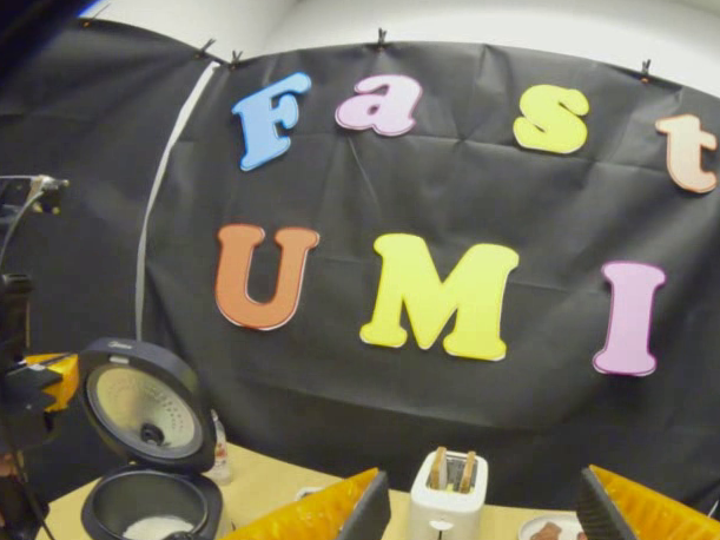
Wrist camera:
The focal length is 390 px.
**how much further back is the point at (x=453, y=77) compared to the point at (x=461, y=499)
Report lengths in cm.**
48.1

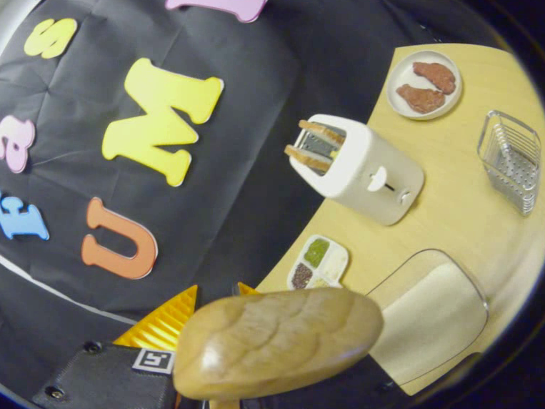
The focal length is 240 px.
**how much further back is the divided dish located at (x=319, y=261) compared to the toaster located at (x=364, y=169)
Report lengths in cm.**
21.5

